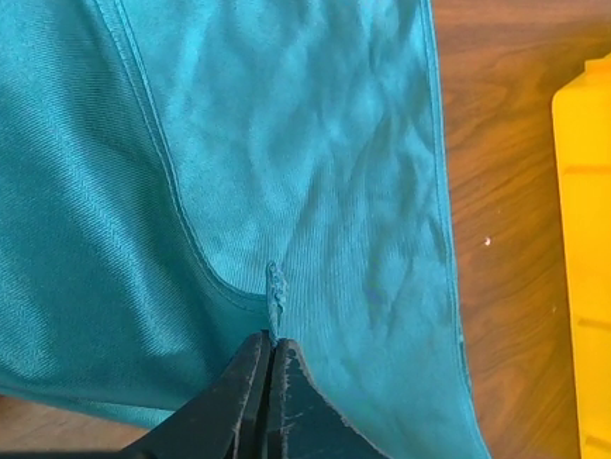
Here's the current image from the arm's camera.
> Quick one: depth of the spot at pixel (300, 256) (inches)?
8.9
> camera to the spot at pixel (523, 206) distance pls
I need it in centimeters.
35.4
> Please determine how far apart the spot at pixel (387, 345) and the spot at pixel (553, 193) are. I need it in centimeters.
19.3
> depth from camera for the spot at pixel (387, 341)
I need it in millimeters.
269
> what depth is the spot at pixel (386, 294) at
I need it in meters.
0.265
